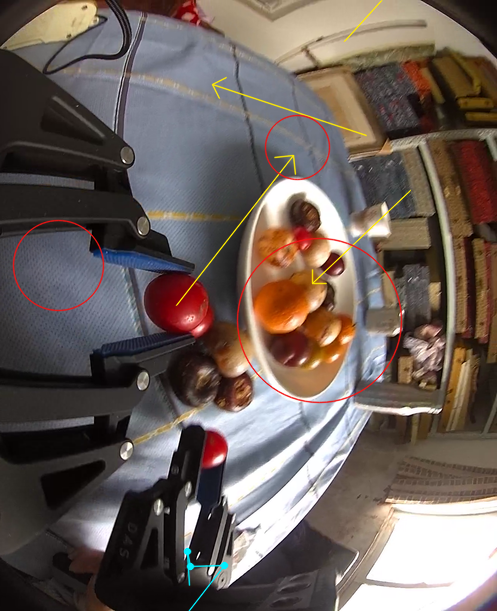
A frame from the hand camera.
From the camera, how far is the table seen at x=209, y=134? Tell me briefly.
0.194 m.

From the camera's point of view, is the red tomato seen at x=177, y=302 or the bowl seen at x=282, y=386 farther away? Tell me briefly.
The bowl, by depth.

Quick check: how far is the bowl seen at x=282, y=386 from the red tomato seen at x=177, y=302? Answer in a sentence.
It comes to 0.146 m.

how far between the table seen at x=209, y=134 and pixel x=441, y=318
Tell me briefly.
Somewhere around 1.549 m.

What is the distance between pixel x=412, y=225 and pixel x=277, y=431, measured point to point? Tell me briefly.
About 1.302 m.

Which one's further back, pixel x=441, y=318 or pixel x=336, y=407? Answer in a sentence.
Pixel x=441, y=318 sits farther back.

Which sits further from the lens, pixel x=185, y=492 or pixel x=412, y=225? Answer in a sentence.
That would be pixel x=412, y=225.

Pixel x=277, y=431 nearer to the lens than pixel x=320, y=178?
Yes

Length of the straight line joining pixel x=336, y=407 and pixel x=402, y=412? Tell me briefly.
Around 0.172 m, point to point.

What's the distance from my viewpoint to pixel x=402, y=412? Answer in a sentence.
It's 0.381 m away.

